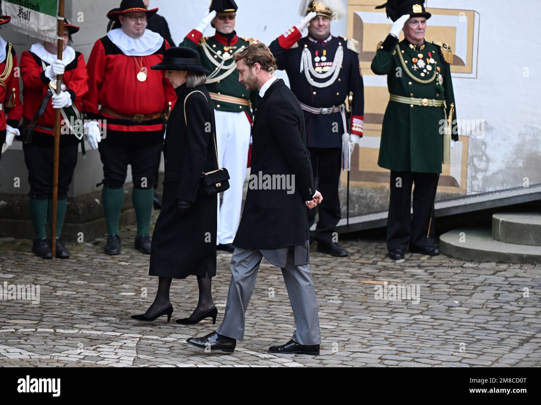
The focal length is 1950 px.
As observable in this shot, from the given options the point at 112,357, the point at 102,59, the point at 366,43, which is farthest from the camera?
the point at 366,43

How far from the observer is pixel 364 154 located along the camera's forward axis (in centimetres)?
1955

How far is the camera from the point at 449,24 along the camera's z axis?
62.2ft

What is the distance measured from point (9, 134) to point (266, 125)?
18.5 ft

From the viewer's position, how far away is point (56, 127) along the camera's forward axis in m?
16.0

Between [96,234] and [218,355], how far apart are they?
7346 millimetres

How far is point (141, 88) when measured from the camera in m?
16.4

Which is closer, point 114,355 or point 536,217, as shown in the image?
point 114,355

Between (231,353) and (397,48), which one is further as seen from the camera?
(397,48)

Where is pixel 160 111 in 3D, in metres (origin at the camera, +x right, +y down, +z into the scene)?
(-0.95, -0.79, 16.80)

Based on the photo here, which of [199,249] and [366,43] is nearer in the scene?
[199,249]

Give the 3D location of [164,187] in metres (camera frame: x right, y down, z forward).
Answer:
(-0.67, -0.10, 12.40)

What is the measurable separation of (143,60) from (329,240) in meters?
2.34

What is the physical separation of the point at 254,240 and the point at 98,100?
612 cm

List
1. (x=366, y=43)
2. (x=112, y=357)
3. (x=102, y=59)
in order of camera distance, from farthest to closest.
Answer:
(x=366, y=43) > (x=102, y=59) > (x=112, y=357)

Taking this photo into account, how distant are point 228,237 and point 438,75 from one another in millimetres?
2361

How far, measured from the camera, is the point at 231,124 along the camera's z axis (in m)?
17.1

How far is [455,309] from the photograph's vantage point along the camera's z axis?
43.7ft

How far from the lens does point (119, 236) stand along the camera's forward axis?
56.7 feet

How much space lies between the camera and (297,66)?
16.8 m

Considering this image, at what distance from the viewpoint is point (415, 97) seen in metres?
16.8

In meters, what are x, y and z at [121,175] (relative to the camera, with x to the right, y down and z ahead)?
(-1.29, -0.23, 16.83)

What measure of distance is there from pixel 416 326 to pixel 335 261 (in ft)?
14.2
